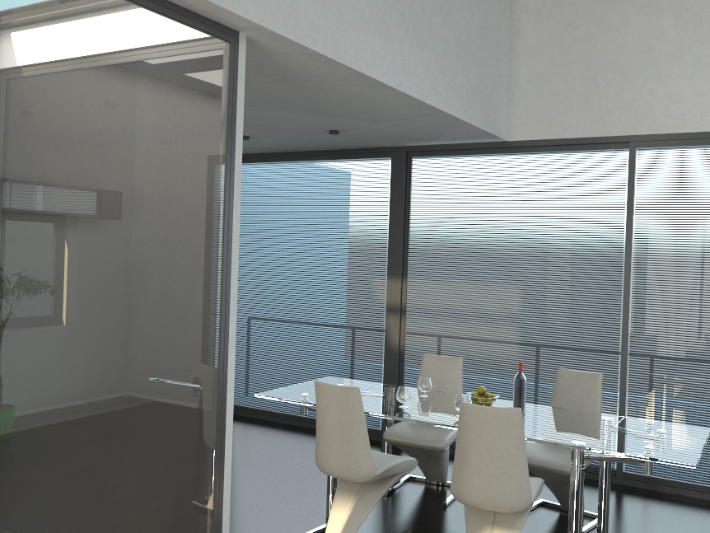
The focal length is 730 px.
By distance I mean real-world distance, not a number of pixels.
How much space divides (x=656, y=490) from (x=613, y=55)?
336 centimetres

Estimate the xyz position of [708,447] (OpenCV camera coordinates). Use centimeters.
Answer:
(259, 133, 534)

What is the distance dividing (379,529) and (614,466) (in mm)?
2203

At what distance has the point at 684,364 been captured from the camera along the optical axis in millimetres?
5430

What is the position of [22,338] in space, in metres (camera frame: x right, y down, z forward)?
(-1.11, 0.24, 2.44)

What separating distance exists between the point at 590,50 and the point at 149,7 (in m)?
4.02

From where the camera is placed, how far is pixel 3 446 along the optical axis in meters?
2.40

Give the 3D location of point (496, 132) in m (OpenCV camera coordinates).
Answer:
(1.14, -1.08, 5.87)

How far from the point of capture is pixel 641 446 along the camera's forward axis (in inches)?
154

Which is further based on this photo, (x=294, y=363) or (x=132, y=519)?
(x=294, y=363)

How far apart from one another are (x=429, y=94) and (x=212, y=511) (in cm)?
289

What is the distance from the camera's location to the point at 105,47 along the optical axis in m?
2.69

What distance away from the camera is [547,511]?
499 centimetres

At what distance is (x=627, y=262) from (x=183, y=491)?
3.91m

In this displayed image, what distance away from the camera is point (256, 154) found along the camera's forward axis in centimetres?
746

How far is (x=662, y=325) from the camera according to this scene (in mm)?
5505

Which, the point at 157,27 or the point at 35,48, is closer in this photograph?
the point at 35,48

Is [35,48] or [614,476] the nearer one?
[35,48]

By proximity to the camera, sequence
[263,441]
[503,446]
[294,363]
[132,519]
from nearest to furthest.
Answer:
[132,519] → [503,446] → [263,441] → [294,363]

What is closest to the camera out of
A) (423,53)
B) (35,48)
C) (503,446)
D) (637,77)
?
(35,48)

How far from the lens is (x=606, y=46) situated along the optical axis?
5715 millimetres

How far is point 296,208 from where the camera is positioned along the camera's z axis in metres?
7.22

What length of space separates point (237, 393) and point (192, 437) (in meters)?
4.46
